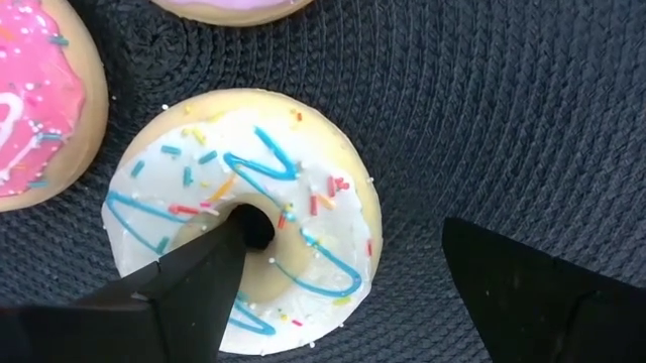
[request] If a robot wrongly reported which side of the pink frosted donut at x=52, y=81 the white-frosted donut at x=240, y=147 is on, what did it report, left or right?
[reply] Left
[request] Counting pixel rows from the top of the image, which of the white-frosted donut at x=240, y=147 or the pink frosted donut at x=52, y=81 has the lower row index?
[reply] The pink frosted donut
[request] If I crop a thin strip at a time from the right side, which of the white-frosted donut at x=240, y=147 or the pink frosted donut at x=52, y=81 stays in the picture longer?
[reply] The pink frosted donut
